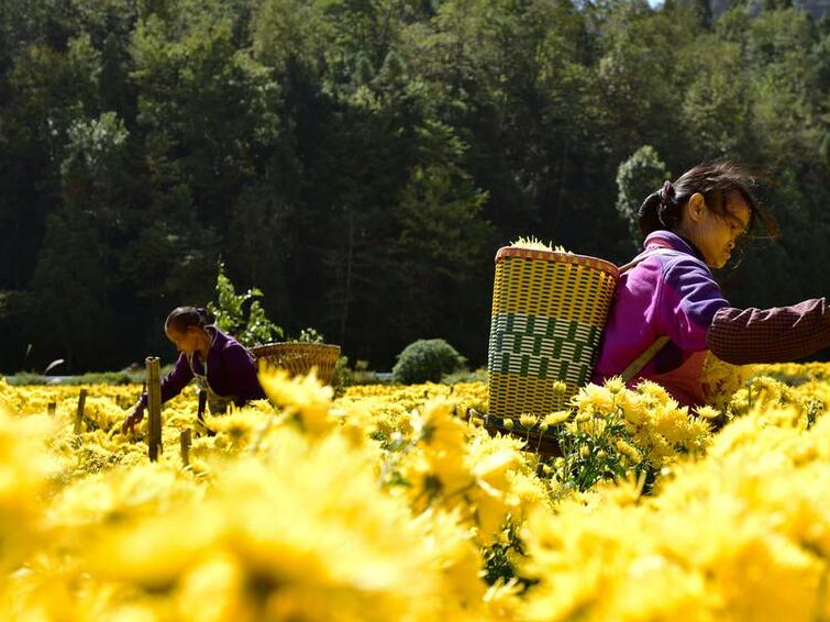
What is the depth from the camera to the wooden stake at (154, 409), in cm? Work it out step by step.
Edge pixels: (154, 357), (153, 461)
Actual size across the line of sight ≈ 31.4 cm
Size in pixels = √((154 - 153)² + (461 - 357)²) = 104 px
Focal length ≈ 860 px
Distance from the camera = focal length × actual size / size in pixels = 860 × 31.4 / 104 = 259.7 cm
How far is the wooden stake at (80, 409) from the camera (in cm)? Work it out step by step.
Edge pixels: (82, 389), (77, 434)
Actual size across the line of sight ≈ 17.9 cm
Size in pixels = √((82 - 77)² + (434 - 389)²) = 45 px
Distance from the camera = focal length × actual size / size in pixels = 860 × 17.9 / 45 = 342.1 cm
